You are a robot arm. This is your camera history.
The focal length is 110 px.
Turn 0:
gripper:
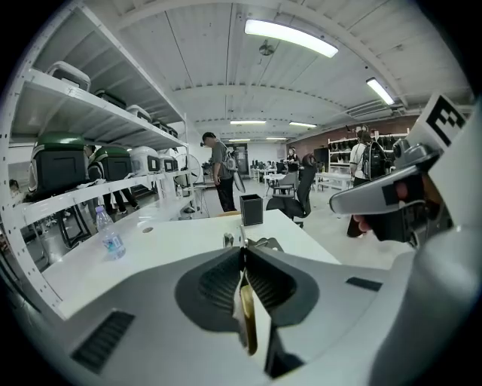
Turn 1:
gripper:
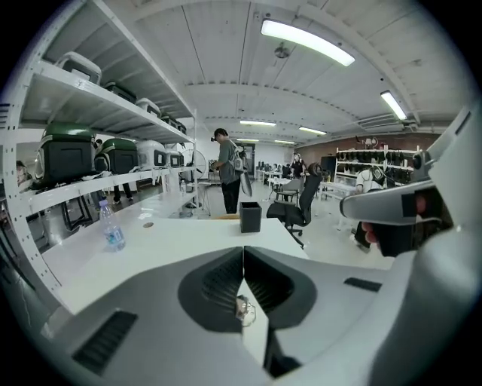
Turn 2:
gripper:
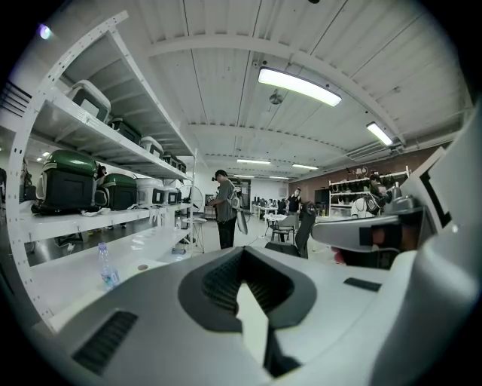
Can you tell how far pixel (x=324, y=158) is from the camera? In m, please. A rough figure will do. 3.7 metres.
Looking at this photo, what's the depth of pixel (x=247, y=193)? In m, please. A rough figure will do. 4.8 metres.
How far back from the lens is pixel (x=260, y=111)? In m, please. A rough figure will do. 1.9 metres.
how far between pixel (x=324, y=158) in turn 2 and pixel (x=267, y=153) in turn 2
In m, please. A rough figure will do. 2.2 metres.
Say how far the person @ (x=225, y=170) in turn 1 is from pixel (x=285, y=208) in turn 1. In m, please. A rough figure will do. 1.0 metres.
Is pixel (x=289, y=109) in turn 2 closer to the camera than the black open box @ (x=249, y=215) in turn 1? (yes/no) No.
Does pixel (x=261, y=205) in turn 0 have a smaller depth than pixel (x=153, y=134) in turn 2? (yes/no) Yes.
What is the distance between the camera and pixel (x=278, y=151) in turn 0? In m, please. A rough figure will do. 4.8 metres.
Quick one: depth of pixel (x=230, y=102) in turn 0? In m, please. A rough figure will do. 2.5 metres.
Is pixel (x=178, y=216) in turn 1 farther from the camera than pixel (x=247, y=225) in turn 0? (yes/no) Yes.
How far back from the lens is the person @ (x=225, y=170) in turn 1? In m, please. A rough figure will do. 1.7 metres.
